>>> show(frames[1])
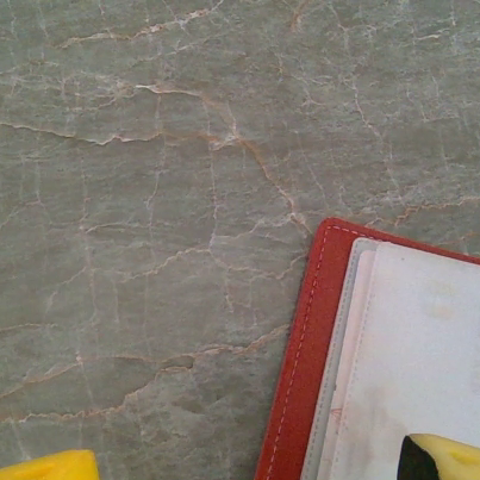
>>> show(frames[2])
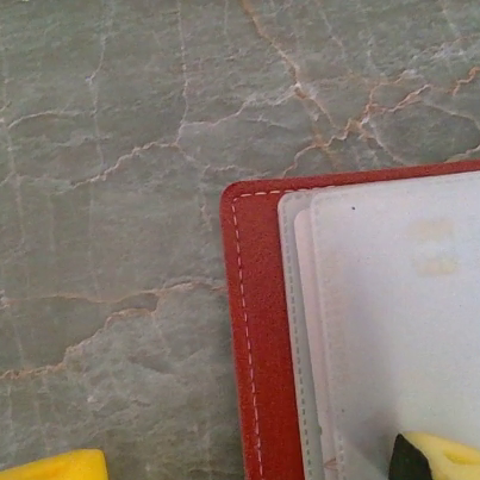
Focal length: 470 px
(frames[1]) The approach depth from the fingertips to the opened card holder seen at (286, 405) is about 5 cm.
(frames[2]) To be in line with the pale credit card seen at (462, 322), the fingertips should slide 4 cm to the right.
